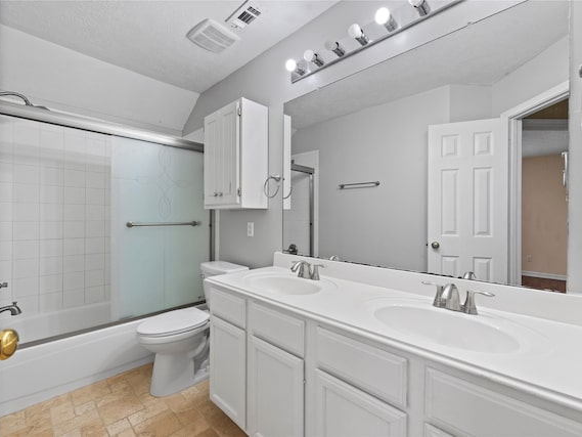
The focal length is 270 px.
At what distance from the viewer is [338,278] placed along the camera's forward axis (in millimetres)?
1608

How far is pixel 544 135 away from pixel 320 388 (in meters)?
1.26

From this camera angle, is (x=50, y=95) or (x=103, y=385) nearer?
(x=103, y=385)

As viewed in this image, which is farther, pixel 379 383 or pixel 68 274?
pixel 68 274

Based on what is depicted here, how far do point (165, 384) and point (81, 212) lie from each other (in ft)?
5.49

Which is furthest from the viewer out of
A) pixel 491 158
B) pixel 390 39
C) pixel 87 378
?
pixel 87 378

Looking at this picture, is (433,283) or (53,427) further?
(53,427)

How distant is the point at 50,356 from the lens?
5.71 ft

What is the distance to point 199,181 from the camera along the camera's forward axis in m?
2.61

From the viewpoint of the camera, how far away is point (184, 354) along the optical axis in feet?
6.22

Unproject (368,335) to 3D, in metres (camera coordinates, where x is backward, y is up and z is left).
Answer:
(-0.88, -0.37, -0.25)

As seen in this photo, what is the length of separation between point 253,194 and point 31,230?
6.31ft

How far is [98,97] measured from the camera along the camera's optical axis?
2580 mm

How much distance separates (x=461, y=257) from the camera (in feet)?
3.96

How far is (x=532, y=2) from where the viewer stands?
1.06 meters

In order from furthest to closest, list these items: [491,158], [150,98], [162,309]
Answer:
[150,98] → [162,309] → [491,158]

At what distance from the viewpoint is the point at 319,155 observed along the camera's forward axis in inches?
68.2

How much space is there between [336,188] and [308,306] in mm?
774

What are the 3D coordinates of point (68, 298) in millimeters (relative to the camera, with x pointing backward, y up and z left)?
(-2392, -703, 1967)

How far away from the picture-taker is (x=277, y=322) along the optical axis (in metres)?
1.19

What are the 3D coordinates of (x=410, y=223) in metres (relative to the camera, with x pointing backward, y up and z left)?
(-1.35, -0.02, -0.59)

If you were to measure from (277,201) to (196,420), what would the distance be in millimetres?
1443

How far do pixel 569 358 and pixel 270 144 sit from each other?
73.5 inches
